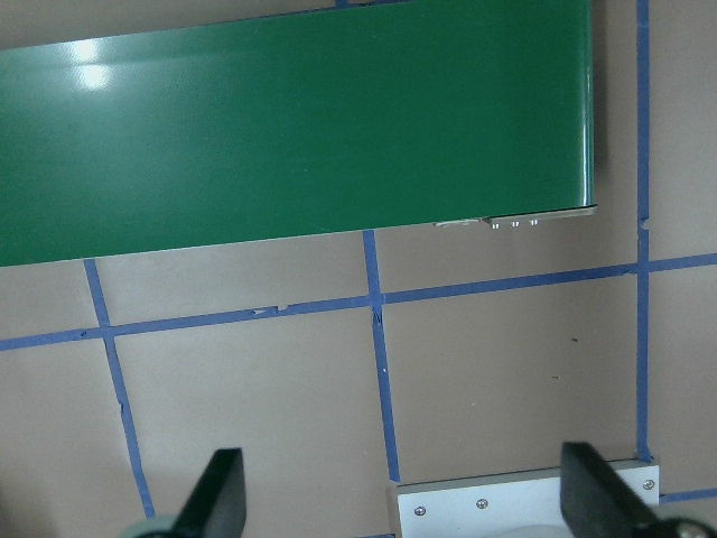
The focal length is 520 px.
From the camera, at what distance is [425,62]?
355 mm

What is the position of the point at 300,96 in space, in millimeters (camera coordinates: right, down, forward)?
(-42, -119, 361)

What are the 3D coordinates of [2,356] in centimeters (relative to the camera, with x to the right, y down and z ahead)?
(-32.9, 8.1, 47.6)

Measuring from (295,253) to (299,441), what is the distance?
18.2 cm

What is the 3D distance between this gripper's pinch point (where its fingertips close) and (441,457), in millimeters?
368

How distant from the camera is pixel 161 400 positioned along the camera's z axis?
0.487m

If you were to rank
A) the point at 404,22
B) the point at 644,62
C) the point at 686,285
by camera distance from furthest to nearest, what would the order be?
the point at 686,285 > the point at 644,62 > the point at 404,22

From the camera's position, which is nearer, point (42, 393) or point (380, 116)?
point (380, 116)

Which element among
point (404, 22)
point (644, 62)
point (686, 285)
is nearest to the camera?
point (404, 22)

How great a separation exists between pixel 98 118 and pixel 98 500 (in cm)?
37.2

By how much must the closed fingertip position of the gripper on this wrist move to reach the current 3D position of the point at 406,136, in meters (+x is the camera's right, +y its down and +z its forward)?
(0.020, -0.151, 0.206)

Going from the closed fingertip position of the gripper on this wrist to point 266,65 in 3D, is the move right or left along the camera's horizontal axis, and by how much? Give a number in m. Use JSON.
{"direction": "left", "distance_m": 0.077}

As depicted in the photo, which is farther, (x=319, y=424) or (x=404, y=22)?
(x=319, y=424)

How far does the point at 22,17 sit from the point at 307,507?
49.7 cm

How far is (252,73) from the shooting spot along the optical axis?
1.174ft

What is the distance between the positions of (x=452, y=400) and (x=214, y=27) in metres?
0.366

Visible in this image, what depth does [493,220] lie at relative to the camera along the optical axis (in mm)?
377

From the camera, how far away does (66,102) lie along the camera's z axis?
1.189 feet

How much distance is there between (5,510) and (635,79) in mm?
707

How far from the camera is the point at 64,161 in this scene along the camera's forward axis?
1.215 feet

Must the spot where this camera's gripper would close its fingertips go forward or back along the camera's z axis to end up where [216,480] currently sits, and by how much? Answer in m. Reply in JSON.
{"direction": "back", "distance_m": 0.035}

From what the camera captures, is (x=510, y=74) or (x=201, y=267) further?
(x=201, y=267)

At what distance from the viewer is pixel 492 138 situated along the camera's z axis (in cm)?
36.6

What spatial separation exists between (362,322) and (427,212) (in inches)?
5.43

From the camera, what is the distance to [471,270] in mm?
459

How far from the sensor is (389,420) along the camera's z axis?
1.614 feet

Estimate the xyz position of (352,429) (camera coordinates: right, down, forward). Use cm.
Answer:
(-0.8, 15.2, 49.4)
